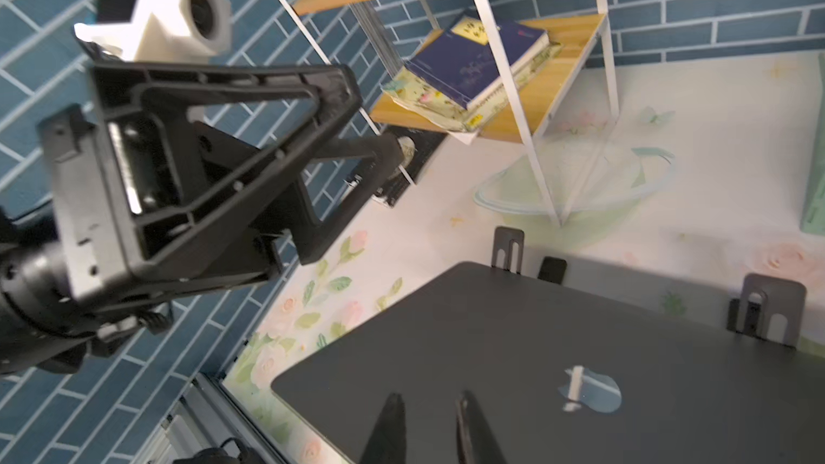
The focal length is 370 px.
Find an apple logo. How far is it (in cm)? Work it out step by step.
Position in the image: (591, 391)
Edges: (567, 388), (620, 390)
Size in the image = sqrt((620 - 567)**2 + (390 - 388)**2) = 53 px
Real size ~ 2.9 cm
Depth = focal length * real size / size in the image = 370 * 2.9 / 53 = 20.2 cm
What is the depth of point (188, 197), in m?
0.114
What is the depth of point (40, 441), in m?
0.515
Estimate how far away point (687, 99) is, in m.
0.523
